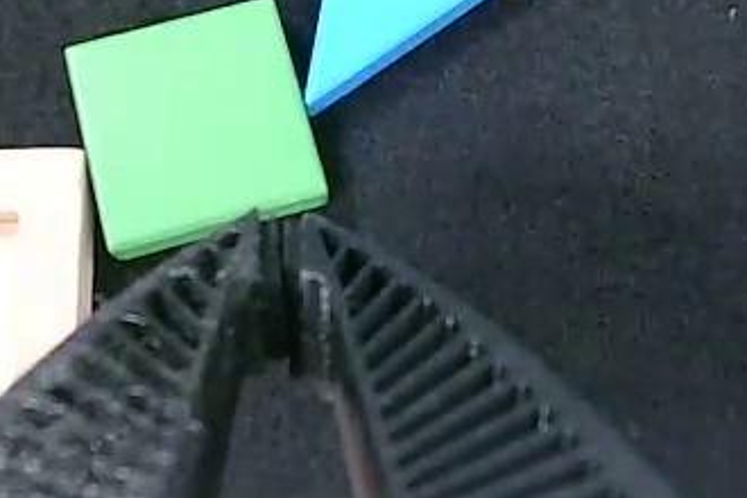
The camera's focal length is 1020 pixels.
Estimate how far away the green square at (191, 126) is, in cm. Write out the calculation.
Physical size ~ 3.5 cm
Endpoints: (89, 155), (300, 97)
Size in pixels = sqrt((300 - 89)**2 + (155 - 97)**2) = 219 px
Distance = focal length * physical size / size in pixels = 1020 * 3.5 / 219 = 16.3 cm
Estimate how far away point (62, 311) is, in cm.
15.7
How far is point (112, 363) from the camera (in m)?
0.100
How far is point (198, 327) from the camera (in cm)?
10.8
